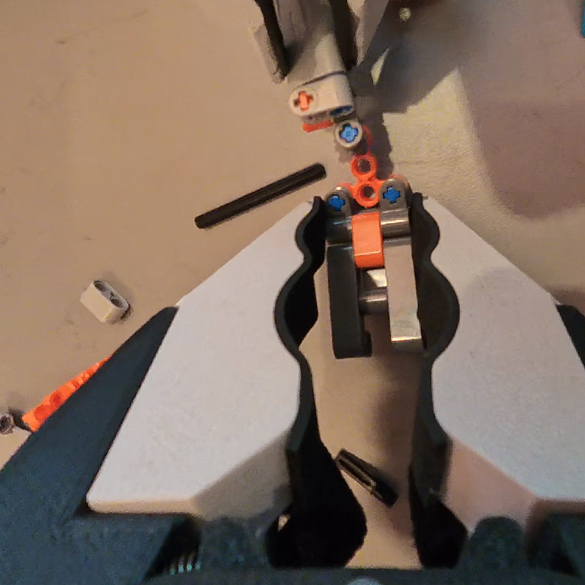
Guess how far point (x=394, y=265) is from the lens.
Measured from the camera, point (x=394, y=265) is 0.134 metres away.

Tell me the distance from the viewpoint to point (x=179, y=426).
In camera coordinates, point (x=179, y=426) has a depth of 0.077 metres.

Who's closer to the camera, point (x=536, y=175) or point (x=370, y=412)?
Between point (x=370, y=412) and point (x=536, y=175), the nearer to the camera turns out to be point (x=536, y=175).

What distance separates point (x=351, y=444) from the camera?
The distance between the camera and point (x=351, y=444) comes out to 0.171 metres.

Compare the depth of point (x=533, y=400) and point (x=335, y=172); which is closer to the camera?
In the depth comparison of point (x=533, y=400) and point (x=335, y=172), the closer one is point (x=533, y=400).

